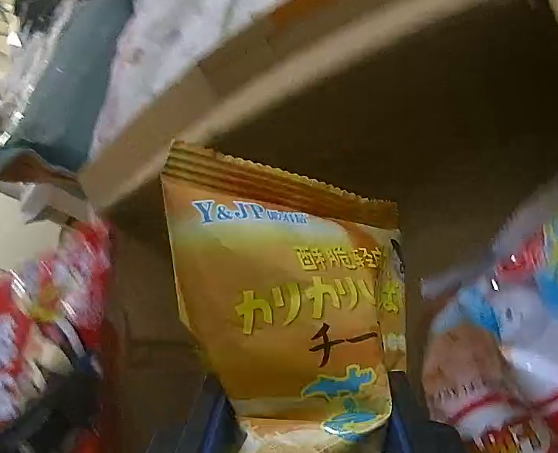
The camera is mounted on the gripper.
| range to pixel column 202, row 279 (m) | 0.093 |
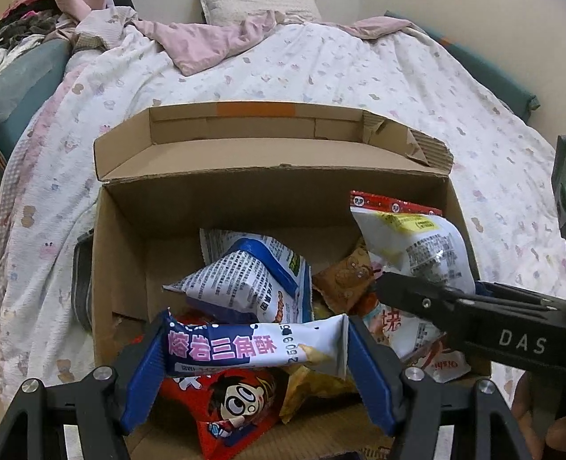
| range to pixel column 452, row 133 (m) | 0.515 |
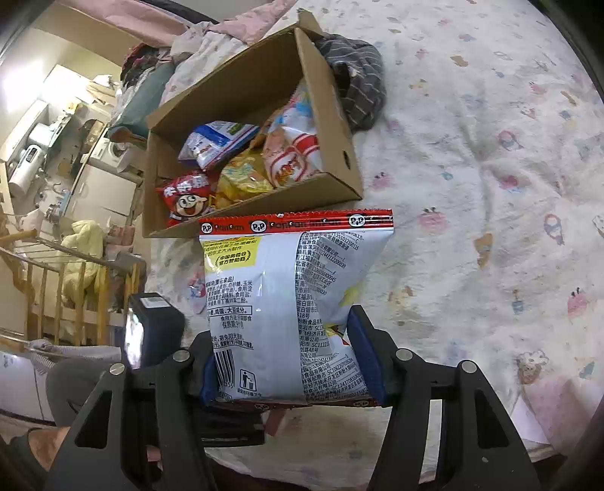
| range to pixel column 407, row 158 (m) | 0.198 |
